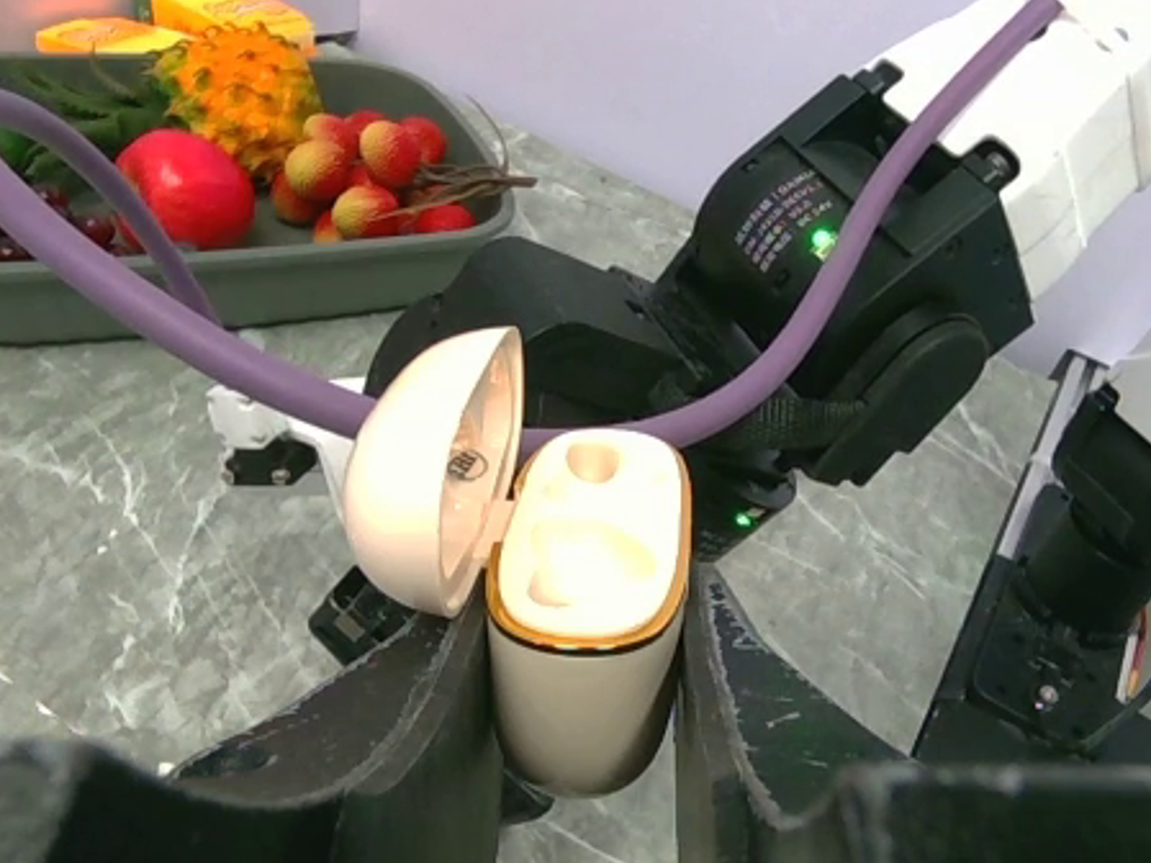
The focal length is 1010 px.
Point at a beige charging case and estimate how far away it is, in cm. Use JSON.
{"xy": [584, 556], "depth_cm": 12.0}
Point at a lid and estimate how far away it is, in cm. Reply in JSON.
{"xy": [435, 450], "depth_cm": 10.8}
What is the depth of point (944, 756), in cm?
47.3
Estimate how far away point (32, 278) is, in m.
0.499
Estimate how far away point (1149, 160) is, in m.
0.263
